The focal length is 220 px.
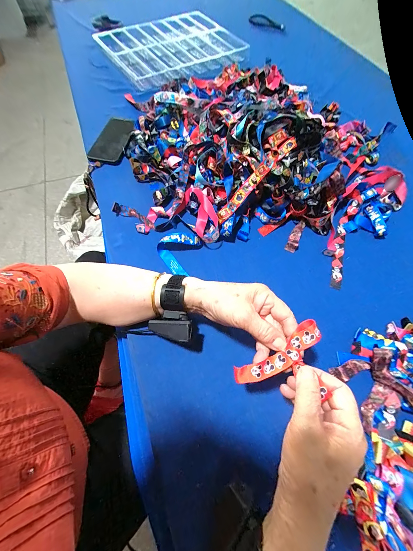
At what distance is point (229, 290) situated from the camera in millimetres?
284

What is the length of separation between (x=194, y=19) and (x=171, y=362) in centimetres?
132.3

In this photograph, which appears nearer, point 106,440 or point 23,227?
point 106,440

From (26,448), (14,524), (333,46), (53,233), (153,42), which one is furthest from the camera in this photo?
(53,233)

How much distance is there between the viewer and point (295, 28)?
896mm

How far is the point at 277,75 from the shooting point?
633 millimetres

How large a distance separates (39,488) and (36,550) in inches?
1.68

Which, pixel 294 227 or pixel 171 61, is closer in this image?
pixel 294 227

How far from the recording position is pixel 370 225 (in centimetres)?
44.4

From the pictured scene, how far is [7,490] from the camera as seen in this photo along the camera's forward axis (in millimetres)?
197

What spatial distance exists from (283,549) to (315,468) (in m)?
0.069

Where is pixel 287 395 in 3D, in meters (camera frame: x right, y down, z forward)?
(0.097, 0.144, 0.262)

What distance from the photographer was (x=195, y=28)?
3.056 ft

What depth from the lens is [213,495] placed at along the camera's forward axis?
10.51 inches

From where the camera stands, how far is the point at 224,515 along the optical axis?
0.254 meters

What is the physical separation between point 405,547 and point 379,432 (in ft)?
0.332

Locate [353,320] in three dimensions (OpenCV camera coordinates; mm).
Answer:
(248, 76, 365)

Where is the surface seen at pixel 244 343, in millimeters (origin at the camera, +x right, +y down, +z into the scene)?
(59, 107, 339)

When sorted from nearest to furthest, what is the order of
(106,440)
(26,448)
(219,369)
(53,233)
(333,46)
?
1. (26,448)
2. (219,369)
3. (106,440)
4. (333,46)
5. (53,233)

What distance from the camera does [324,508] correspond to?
0.178 metres

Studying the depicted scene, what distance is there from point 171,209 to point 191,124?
0.706 feet

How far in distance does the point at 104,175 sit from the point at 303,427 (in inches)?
22.93

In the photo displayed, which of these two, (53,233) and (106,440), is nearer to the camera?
(106,440)
